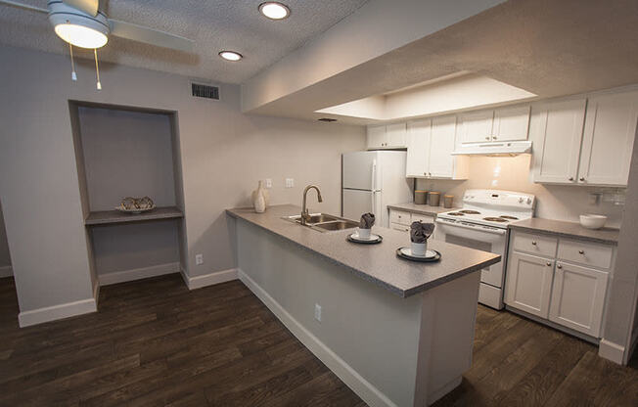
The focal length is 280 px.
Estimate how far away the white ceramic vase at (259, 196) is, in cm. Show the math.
Endpoints: (258, 181), (261, 213)
Real span ≈ 36.5 cm
Span in the image = √((261 − 258)² + (213 − 181)²) = 32 px
Distance from the camera = focal length × real span / span in the image = 280 × 36.5 / 32 = 319.4 cm
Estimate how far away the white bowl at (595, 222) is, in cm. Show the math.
Endpoints: (579, 220), (606, 220)
Real span ≈ 23.7 cm
Span in the image = 606 − 579 = 27 px
Distance from the camera = focal length × real span / span in the image = 280 × 23.7 / 27 = 245.8 cm
